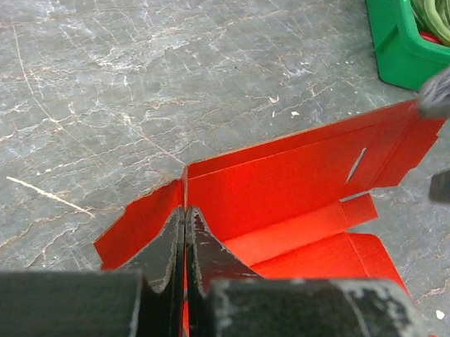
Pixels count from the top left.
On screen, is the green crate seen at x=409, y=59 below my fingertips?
No.
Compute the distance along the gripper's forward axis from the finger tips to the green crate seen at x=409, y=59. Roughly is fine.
9 inches forward.
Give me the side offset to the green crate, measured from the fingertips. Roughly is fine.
9 inches right, approximately.
